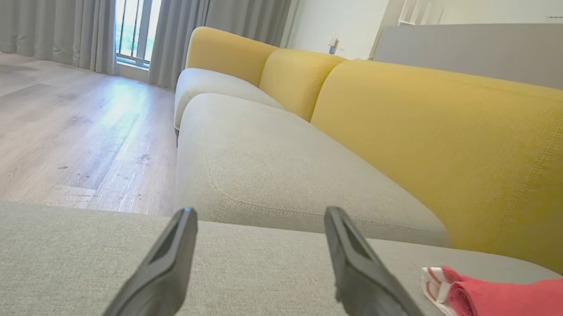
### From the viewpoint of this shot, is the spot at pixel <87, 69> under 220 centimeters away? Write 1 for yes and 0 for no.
0

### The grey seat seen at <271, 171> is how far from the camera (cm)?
About 65.6 centimeters

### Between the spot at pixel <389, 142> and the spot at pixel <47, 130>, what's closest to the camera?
The spot at pixel <389, 142>

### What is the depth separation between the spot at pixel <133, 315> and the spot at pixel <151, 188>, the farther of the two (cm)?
About 115.0 centimeters

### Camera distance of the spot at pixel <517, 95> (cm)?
About 76.2 centimeters

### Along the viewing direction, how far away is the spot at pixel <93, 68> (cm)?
About 317.2 centimeters

